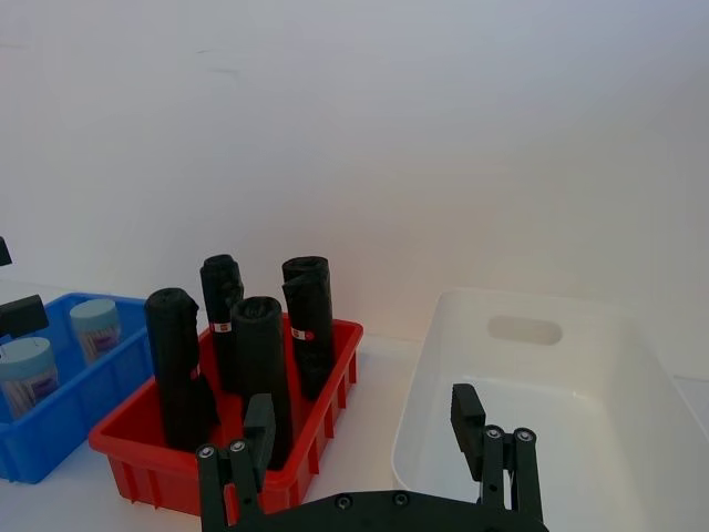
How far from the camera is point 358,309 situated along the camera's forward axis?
24.37 inches

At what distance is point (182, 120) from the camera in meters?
0.586

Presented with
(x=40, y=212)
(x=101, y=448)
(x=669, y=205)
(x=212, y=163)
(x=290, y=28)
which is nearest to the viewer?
(x=101, y=448)

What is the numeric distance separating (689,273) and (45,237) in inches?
36.77

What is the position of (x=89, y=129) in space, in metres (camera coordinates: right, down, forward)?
(-0.384, -0.200, 0.630)

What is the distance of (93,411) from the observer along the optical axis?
443mm

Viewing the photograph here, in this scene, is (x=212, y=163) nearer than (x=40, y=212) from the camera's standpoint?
Yes

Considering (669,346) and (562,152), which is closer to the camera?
(562,152)

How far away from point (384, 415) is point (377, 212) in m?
0.245

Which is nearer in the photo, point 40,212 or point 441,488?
point 441,488

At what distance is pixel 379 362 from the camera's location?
0.565 metres

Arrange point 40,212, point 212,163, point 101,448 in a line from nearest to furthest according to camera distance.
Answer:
1. point 101,448
2. point 212,163
3. point 40,212

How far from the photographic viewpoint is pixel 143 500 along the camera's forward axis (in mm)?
370

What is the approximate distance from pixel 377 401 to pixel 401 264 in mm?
180

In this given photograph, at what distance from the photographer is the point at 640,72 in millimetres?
426

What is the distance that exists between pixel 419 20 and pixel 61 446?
0.559 m

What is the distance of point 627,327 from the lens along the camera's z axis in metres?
0.430

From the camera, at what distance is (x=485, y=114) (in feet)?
1.574

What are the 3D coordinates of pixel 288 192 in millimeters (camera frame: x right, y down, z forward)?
(-85, -99, 581)

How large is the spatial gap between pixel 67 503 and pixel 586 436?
0.482m

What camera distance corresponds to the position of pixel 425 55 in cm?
47.6

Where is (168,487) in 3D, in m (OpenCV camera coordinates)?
(-0.149, 0.179, 0.351)

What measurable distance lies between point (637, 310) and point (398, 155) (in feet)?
1.106
